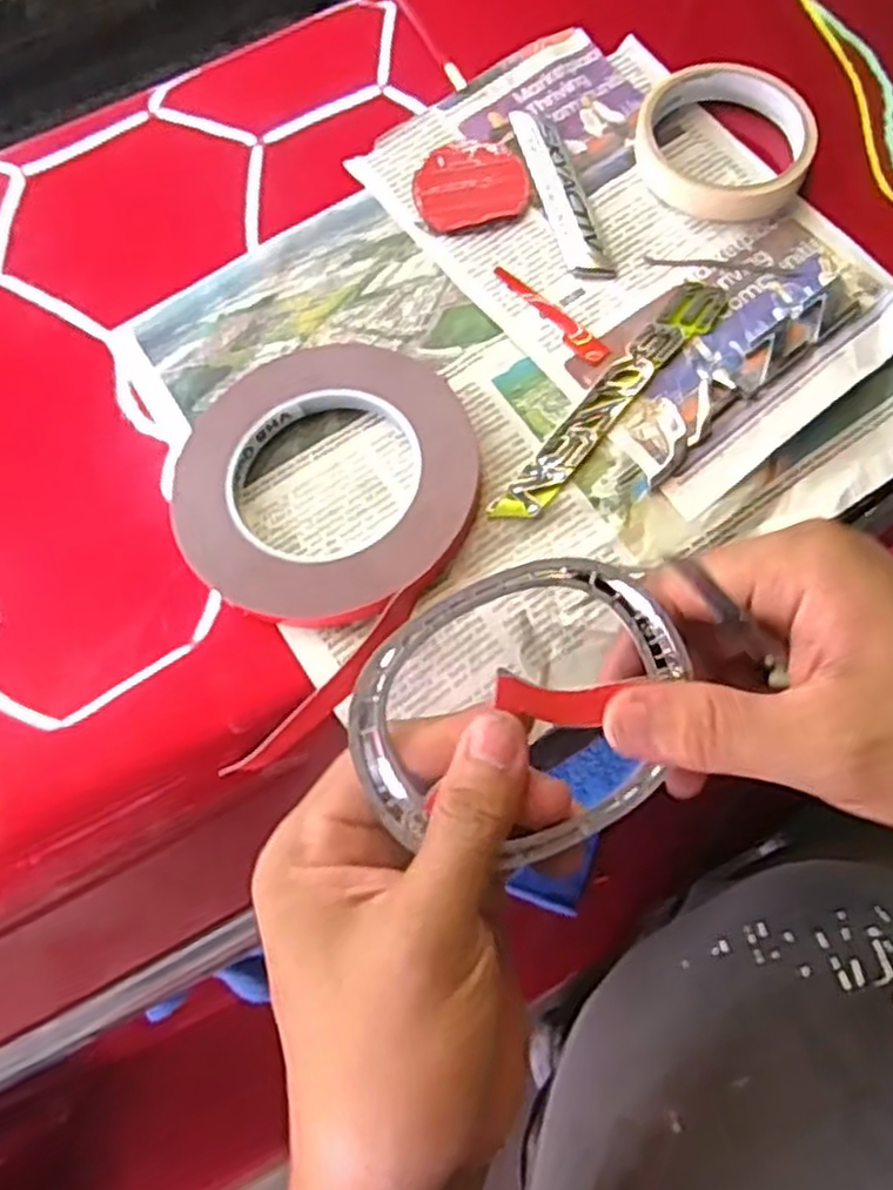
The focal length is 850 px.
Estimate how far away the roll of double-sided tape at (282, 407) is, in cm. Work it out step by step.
Endpoints: (172, 484), (481, 484)
Real size: about 13.1 cm
Apparent size = 481 - 172 = 309 px
Depth = focal length * real size / apparent size = 850 * 13.1 / 309 = 36.0 cm
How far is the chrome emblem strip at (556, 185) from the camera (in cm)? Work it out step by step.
Endpoints: (527, 110), (594, 279)
Real size: about 9.1 cm
Apparent size = sqrt((594 - 527)^2 + (279 - 110)^2) = 182 px
Depth = focal length * real size / apparent size = 850 * 9.1 / 182 = 42.5 cm
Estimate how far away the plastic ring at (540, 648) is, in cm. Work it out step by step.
Endpoints: (357, 678), (690, 676)
Real size: about 10.0 cm
Apparent size = sqrt((690 - 357)^2 + (678 - 676)^2) = 333 px
Depth = focal length * real size / apparent size = 850 * 10.0 / 333 = 25.5 cm
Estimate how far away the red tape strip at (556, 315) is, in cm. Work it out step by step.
Endpoints: (493, 269), (603, 361)
Real size: about 6.7 cm
Apparent size = sqrt((603 - 493)^2 + (361 - 269)^2) = 143 px
Depth = focal length * real size / apparent size = 850 * 6.7 / 143 = 39.8 cm
